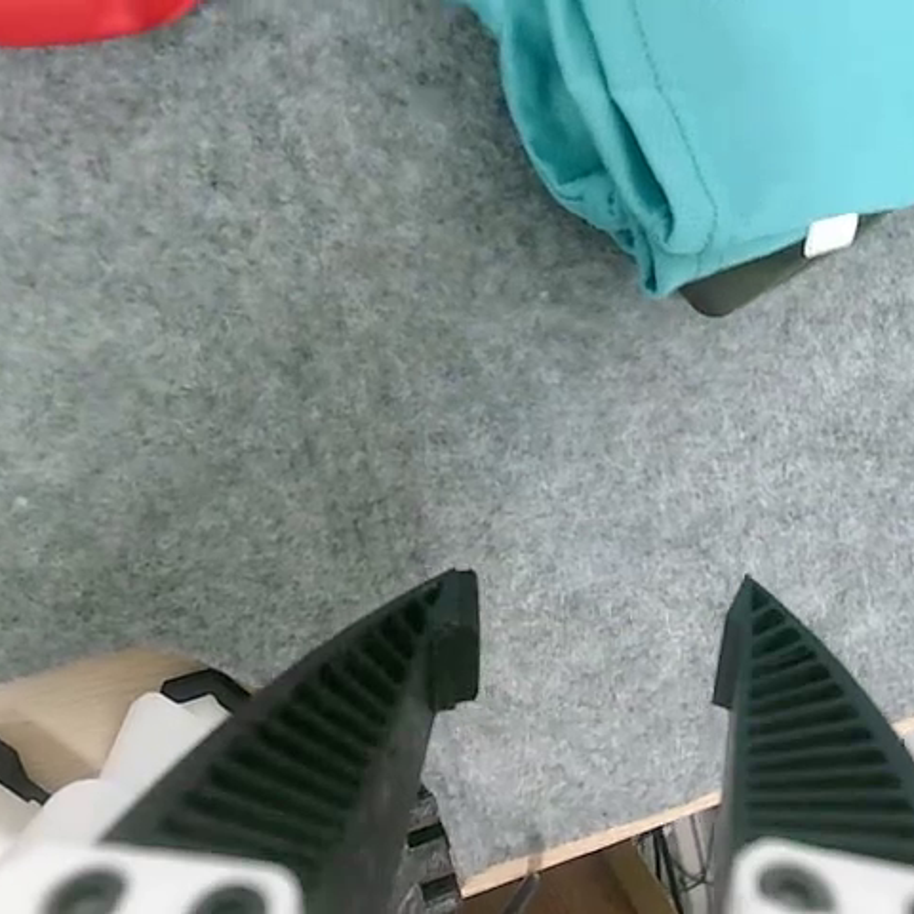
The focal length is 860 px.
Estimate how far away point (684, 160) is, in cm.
18.0
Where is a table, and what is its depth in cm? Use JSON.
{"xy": [195, 381], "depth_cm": 21.0}
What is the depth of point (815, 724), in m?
0.097
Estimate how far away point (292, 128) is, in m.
0.207
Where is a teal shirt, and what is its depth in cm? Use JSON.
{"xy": [802, 98], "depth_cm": 19.2}
